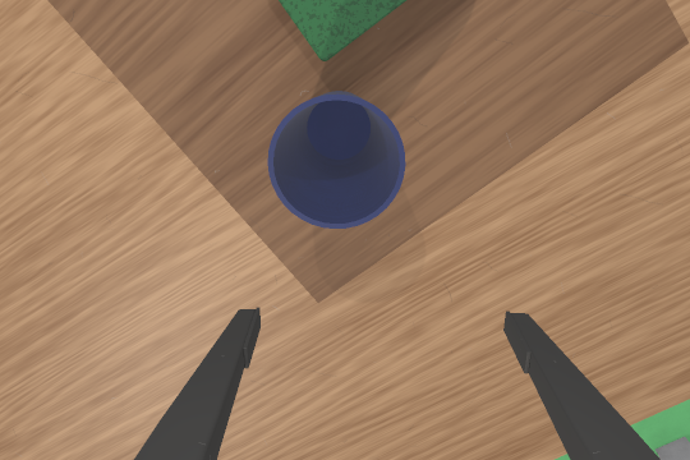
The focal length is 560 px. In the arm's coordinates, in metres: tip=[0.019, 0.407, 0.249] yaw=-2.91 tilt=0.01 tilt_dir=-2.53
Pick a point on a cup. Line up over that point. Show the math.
Cup: at (336, 161)
Where the gripper would land: (362, 154)
Offset right in the picture: about -0.018 m
Offset up in the picture: about -0.006 m
Picture right, in the arm's axes = (cos(yaw), sin(yaw)) = (cos(-2.91), sin(-2.91)) = (-0.973, -0.230)
Picture up, in the arm's axes = (-sin(yaw), cos(yaw)) = (0.230, -0.973)
Move = offset right * picture right + offset up * picture up = -0.018 * (-0.973, -0.230) + (-0.006) * (0.230, -0.973) = (0.016, 0.010) m
New position = tip + move = (0.019, 0.407) + (0.016, 0.010) = (0.035, 0.417) m
Length of the move = sqrt(0.016^2 + 0.010^2) = 0.019 m
Lined up already (within 0.02 m)? 0.019 < 0.02, so yes
